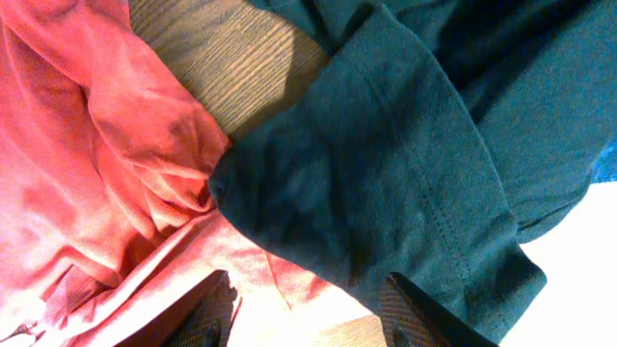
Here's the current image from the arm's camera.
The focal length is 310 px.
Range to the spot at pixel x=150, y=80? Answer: around 16.8 centimeters
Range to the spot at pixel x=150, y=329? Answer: around 5.9 centimeters
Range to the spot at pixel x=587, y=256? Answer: around 18.6 centimeters
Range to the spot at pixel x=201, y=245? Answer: around 19.2 centimeters
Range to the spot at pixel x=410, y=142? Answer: around 14.5 centimeters
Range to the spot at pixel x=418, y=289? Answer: around 7.8 centimeters
